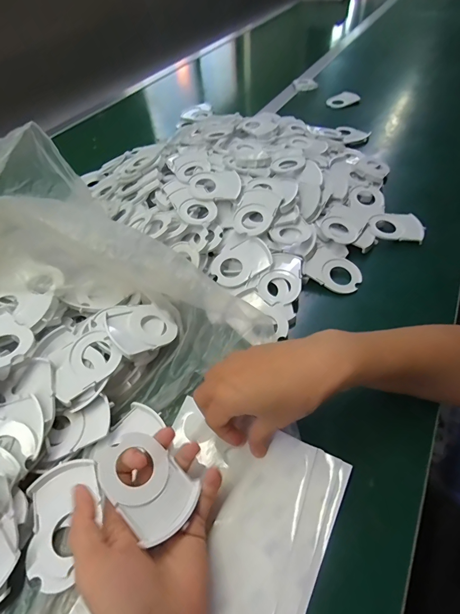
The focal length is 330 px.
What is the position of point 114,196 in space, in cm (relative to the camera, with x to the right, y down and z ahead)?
(-18.0, -17.2, 50.7)

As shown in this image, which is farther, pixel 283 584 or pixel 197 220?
pixel 197 220

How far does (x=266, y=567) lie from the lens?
0.820 feet

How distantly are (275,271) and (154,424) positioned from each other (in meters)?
0.23

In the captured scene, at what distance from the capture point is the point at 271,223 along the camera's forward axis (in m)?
0.44

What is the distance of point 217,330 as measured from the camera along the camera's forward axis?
383mm

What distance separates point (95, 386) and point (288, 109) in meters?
0.88

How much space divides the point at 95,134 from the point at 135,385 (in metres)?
2.14

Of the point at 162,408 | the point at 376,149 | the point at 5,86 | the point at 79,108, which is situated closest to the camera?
the point at 162,408

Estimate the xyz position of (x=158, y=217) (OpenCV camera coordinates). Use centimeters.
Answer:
(-9.7, -12.0, 44.0)

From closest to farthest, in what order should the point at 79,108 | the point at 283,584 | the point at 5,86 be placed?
the point at 283,584, the point at 5,86, the point at 79,108

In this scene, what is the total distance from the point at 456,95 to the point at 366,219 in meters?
1.03

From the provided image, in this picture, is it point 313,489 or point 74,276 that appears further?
point 74,276

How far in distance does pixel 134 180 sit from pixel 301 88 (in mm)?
601

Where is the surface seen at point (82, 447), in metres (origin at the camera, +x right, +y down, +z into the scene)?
(-0.138, 0.131, 0.305)

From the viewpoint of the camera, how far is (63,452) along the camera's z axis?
0.30 m

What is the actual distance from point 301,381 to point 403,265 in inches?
11.67

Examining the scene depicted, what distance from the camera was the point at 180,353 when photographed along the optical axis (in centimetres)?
36.1

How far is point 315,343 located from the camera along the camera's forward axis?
0.818 feet

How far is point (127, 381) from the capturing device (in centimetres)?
34.6

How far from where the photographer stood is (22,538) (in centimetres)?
26.0

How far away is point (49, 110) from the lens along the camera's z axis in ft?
7.32

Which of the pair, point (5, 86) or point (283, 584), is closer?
point (283, 584)
